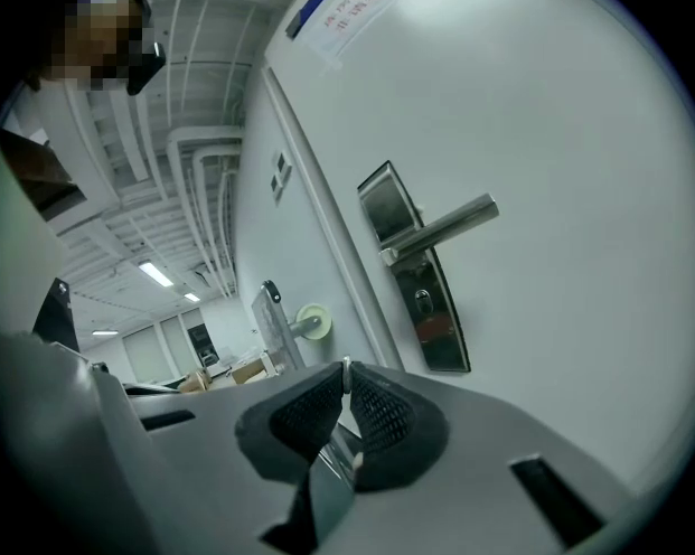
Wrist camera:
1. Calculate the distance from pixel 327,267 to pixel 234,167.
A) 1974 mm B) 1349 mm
B
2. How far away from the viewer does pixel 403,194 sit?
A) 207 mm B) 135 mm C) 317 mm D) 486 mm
A
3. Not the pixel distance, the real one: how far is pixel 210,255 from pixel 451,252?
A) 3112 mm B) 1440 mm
A
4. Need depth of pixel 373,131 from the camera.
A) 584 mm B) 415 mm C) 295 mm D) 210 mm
D
